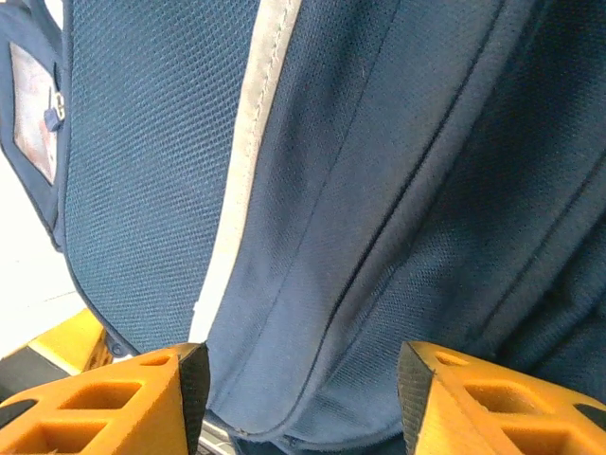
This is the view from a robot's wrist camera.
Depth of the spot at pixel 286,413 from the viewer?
6 in
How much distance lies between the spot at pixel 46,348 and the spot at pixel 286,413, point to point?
6 in
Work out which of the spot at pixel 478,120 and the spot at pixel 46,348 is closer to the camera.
The spot at pixel 478,120
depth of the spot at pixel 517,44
3 in
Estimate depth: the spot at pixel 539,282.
3 in
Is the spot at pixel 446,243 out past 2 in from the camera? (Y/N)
Y
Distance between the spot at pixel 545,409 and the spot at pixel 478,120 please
2 in
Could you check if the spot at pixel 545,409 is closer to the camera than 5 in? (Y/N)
Y
